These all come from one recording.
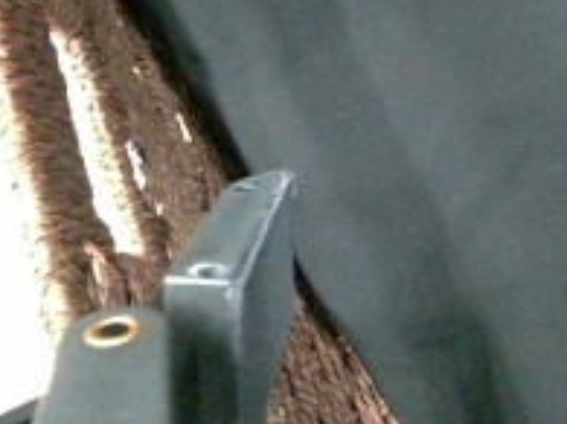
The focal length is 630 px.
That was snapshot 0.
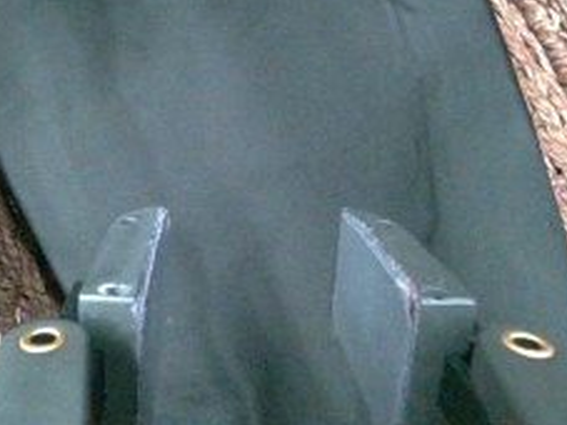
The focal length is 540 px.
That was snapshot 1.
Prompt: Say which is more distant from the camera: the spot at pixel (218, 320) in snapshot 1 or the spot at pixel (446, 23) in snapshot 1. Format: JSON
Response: {"result": "spot at pixel (446, 23) in snapshot 1"}

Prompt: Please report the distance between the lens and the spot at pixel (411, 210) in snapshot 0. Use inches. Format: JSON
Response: {"result_in": 7.6}

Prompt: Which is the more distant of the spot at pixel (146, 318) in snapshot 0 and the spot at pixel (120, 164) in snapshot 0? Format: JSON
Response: {"result": "spot at pixel (120, 164) in snapshot 0"}

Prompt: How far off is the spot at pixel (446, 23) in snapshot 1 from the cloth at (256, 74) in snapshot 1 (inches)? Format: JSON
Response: {"result_in": 2.8}

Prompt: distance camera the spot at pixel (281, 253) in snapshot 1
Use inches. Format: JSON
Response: {"result_in": 6.0}

